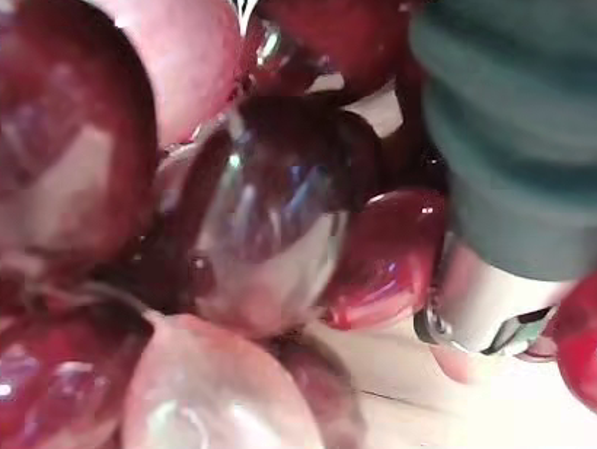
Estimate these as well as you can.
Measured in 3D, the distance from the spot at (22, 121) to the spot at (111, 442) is 5.6 centimetres.
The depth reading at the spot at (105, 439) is 8.6 centimetres.
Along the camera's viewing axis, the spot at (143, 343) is 8.4 centimetres out.
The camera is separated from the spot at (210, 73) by 8.8 centimetres.
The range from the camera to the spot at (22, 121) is 7.2 centimetres.
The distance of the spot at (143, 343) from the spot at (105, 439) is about 2.0 centimetres.
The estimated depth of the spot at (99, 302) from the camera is 8.6 centimetres.
